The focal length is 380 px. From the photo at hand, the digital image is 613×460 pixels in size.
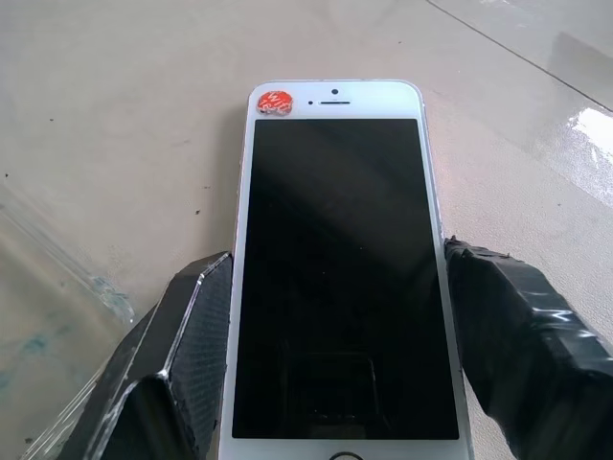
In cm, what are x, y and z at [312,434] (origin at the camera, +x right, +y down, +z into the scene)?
(0.2, 4.3, 7.9)

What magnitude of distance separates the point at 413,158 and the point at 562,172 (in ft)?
0.152

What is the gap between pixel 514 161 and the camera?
11.5cm

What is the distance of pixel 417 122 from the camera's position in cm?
11.8

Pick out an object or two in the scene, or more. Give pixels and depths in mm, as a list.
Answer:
- white smartphone (338, 278): 94 mm

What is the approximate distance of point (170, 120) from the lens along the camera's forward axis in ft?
0.411

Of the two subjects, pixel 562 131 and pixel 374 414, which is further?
pixel 562 131

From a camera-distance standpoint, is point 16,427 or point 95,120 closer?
point 16,427

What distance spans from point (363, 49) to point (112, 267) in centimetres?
11.2

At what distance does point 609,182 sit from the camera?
111mm

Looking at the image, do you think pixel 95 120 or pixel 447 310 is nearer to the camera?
pixel 447 310

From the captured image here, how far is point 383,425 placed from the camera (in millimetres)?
79

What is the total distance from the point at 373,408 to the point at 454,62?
0.388 feet

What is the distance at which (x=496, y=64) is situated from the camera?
0.440 feet

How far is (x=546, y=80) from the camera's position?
133mm

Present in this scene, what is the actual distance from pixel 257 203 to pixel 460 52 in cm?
9.6

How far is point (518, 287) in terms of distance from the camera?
0.068 meters

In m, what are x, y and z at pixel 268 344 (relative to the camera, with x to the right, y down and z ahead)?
(-0.008, 0.027, 0.087)
